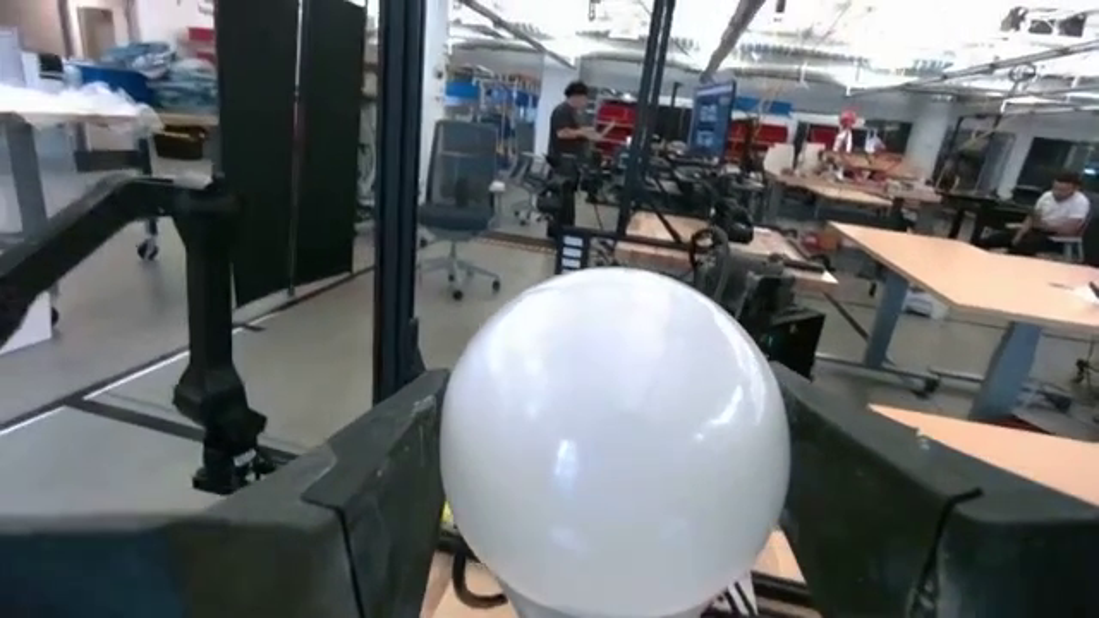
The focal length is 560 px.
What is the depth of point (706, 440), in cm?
8.3
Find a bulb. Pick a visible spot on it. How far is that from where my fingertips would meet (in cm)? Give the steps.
Where the fingertips would meet: at (599, 400), depth ≈ 10.9 cm
Bulb: at (615, 440), depth ≈ 8.3 cm
Ahead = object depth - fingertip depth = 8.3 - 10.9 = -2.6 cm
Right of the fingertips ≈ 0.0 cm
Down from the fingertips ≈ 0.2 cm
Total distance = √(ahead² + right² + down²) = √((-2.6)² + 0.0² + 0.2²) = 2.6 cm
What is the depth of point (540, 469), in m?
0.08
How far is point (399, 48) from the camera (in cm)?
50.3
